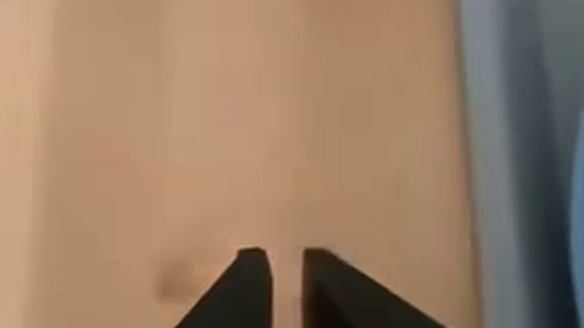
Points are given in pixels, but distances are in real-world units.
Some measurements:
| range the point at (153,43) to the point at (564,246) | 14 centimetres. |
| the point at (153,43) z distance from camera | 23 centimetres. |
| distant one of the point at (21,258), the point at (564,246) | The point at (21,258). |
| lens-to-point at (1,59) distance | 24 centimetres. |
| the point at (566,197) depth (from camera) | 18 centimetres. |
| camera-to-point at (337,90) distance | 21 centimetres. |
